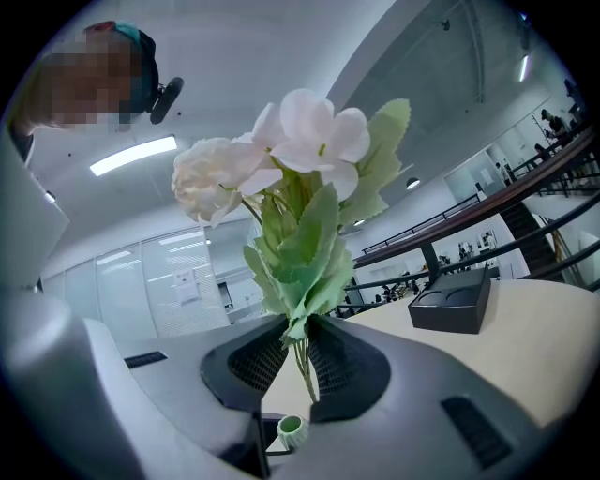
Please determine how far apart pixel (417, 161) and pixel (178, 284) are. (in feet) Reply in plain English. Best guess: 21.8 feet.
Find the distance between pixel (178, 284) and the camera. (in feet) Reply in plain English. Maybe 5.5 feet.
How much distance separates the camera from pixel (195, 244), in feet? Reply in plain English. Looks like 6.4 feet.
